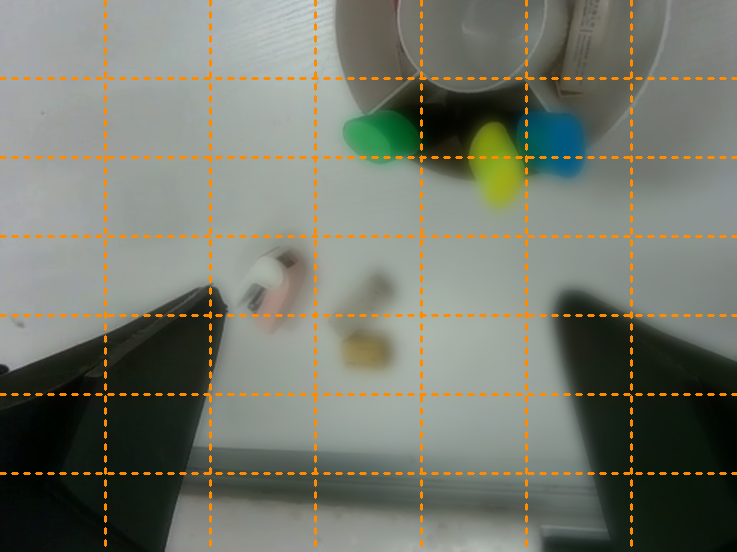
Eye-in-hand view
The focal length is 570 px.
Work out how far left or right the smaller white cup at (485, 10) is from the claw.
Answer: right by 5.2 centimetres
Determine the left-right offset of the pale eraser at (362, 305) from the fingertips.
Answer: left by 1.7 centimetres
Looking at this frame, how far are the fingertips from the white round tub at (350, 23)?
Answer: 17.3 centimetres
